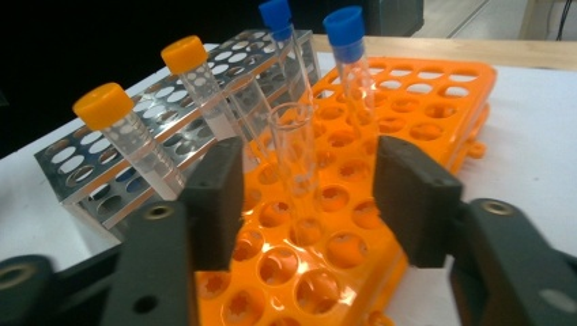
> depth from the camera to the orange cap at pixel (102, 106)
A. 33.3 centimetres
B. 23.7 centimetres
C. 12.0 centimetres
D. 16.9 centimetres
C. 12.0 centimetres
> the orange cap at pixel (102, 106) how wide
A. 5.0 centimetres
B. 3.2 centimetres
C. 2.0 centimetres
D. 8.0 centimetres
C. 2.0 centimetres
